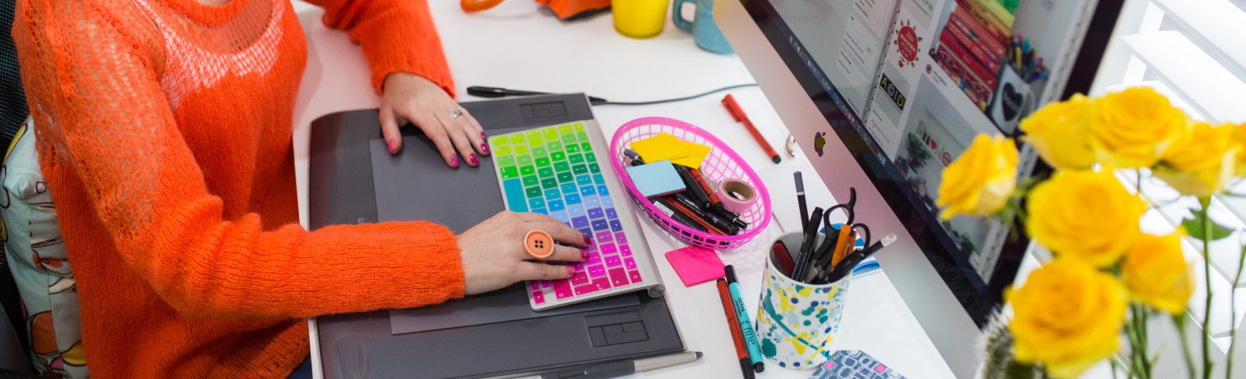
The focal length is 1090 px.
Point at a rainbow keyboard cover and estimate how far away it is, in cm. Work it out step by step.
Pixel: (576, 204)
Opposite edges: (531, 131), (620, 290)
Span in pixels = √((620 - 531)² + (290 - 131)²) = 182 px
Physical span ≈ 21.4 cm
Depth = focal length × physical span / span in pixels = 1090 × 21.4 / 182 = 128.2 cm
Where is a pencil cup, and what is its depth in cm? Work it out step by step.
Pixel: (797, 314)
Opposite edges: (792, 234), (801, 369)
Span in pixels = √((801 - 792)² + (369 - 234)²) = 135 px
Physical span ≈ 13.2 cm
Depth = focal length × physical span / span in pixels = 1090 × 13.2 / 135 = 106.6 cm
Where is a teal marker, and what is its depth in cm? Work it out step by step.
Pixel: (744, 320)
Opposite edges: (727, 265), (760, 371)
Span in pixels = √((760 - 727)² + (371 - 265)²) = 111 px
Physical span ≈ 11.4 cm
Depth = focal length × physical span / span in pixels = 1090 × 11.4 / 111 = 111.9 cm
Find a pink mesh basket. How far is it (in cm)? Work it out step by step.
Pixel: (709, 169)
Opposite edges: (620, 127), (762, 230)
Span in pixels = √((762 - 620)² + (230 - 127)²) = 175 px
Physical span ≈ 21.9 cm
Depth = focal length × physical span / span in pixels = 1090 × 21.9 / 175 = 136.4 cm
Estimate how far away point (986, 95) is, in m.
0.910
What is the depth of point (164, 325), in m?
1.266
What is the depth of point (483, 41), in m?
1.635
